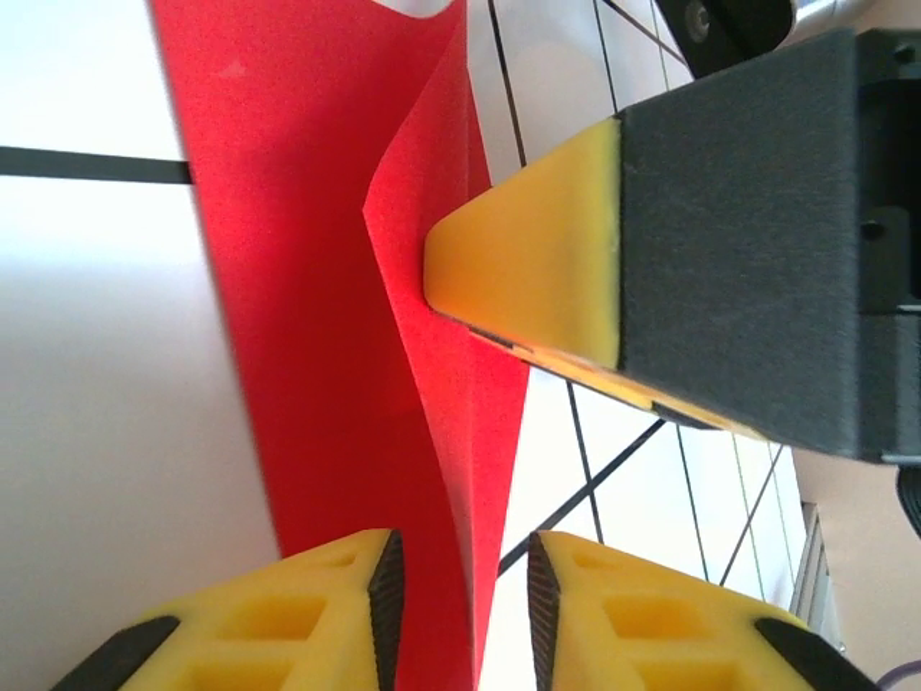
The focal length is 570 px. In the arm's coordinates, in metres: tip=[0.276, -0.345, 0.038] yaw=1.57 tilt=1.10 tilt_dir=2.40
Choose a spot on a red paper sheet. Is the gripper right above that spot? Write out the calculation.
Red paper sheet: at (327, 118)
Spot straight below the gripper: (346, 546)
Gap right in the picture ≈ -0.014 m
Gap up in the picture ≈ 0.087 m
Picture right, in the arm's axes = (cos(yaw), sin(yaw)) = (cos(1.57), sin(1.57)) = (0.001, 1.000)
Picture up, in the arm's axes = (-sin(yaw), cos(yaw)) = (-1.000, 0.001)
Move = gap right × picture right + gap up × picture up = -0.014 × (0.001, 1.000) + 0.087 × (-1.000, 0.001) = (-0.087, -0.014) m
New position = tip + move = (0.276, -0.345) + (-0.087, -0.014) = (0.189, -0.359) m
Distance to move = √((-0.087)² + (-0.014)²) = 0.088 m
Lined up (within 0.02 m)? 0.088 ≥ 0.02, so no
